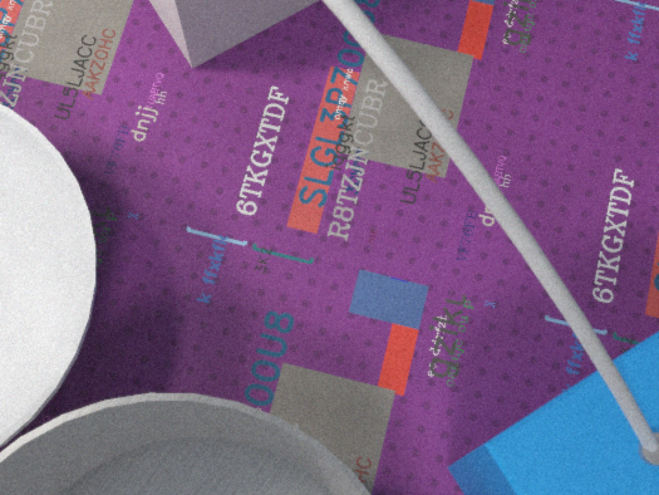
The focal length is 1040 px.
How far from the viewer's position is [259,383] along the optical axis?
1.721 feet

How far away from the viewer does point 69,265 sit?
20.19 inches

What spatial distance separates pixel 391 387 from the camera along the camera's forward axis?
52.5 centimetres

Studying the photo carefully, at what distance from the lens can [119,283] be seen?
53.8cm

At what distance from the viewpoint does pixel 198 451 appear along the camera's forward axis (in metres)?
0.511

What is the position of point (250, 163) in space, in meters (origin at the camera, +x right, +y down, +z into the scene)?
(-0.042, -0.045, 0.557)

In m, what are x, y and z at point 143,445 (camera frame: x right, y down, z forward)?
(-0.091, 0.097, 0.512)

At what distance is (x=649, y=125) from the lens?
0.567 m

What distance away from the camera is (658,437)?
39.2 centimetres

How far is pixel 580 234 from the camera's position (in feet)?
1.800

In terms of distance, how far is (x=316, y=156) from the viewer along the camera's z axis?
0.559 meters
